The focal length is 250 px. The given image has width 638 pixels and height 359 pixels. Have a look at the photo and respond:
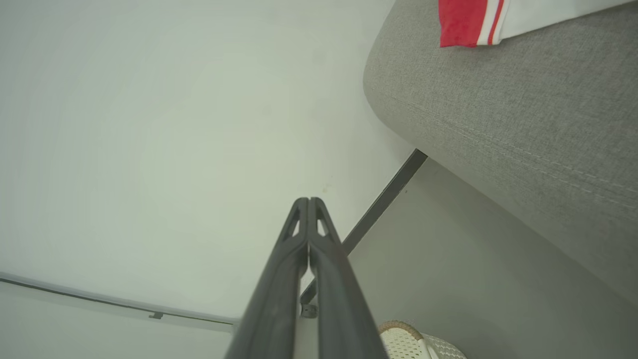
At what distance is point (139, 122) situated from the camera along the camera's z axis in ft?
1.64

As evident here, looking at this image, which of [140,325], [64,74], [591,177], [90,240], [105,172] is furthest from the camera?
[140,325]

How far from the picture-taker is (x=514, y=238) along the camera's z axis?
442mm

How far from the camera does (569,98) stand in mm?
146

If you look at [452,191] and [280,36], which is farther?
[452,191]

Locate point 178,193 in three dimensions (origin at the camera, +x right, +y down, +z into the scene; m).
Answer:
(-0.359, -0.013, 0.608)

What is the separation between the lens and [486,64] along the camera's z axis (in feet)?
0.66

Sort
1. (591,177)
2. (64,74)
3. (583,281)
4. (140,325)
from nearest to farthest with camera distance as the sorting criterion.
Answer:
(591,177) → (583,281) → (64,74) → (140,325)

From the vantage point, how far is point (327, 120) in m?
0.58

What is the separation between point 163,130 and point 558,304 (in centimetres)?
78.7

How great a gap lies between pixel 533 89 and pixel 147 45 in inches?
22.67

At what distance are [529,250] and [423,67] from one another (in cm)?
37.0

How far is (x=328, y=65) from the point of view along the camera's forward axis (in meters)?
0.51

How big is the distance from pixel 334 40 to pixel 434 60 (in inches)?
11.72

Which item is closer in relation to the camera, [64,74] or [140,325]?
[64,74]

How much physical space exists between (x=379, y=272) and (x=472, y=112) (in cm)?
56.4

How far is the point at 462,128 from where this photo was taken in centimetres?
22.8

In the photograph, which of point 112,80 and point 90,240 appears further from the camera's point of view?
point 90,240

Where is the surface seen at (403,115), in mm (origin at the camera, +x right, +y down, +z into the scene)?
(113, -114, 336)

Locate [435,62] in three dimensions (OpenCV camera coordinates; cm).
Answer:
(12.2, -14.5, 25.9)

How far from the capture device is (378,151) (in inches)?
25.53

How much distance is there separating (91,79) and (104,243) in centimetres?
43.3

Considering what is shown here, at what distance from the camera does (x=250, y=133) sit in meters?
0.56
